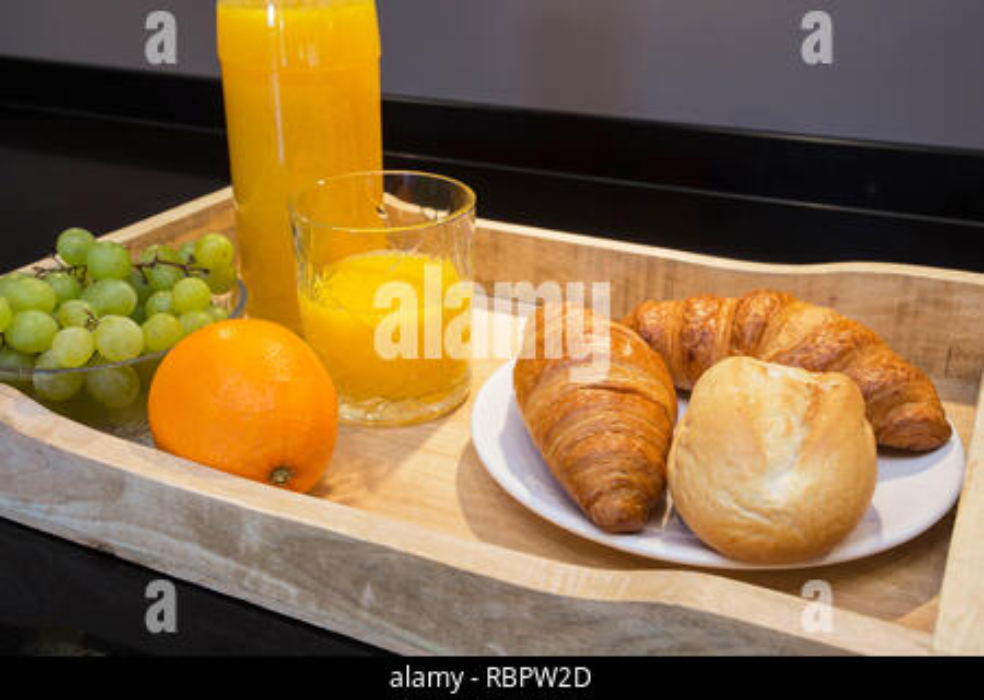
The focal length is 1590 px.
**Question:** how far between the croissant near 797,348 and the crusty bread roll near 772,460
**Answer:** 11.1cm

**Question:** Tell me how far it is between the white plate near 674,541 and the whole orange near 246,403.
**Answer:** 17.8cm

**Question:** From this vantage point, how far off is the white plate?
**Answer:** 61.6cm

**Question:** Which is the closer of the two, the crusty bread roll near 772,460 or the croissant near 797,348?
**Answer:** the crusty bread roll

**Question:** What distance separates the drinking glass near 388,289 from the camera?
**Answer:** 71.5cm

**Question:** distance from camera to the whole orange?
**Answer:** 63.7cm

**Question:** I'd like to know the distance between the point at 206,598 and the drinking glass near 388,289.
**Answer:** 16.9cm

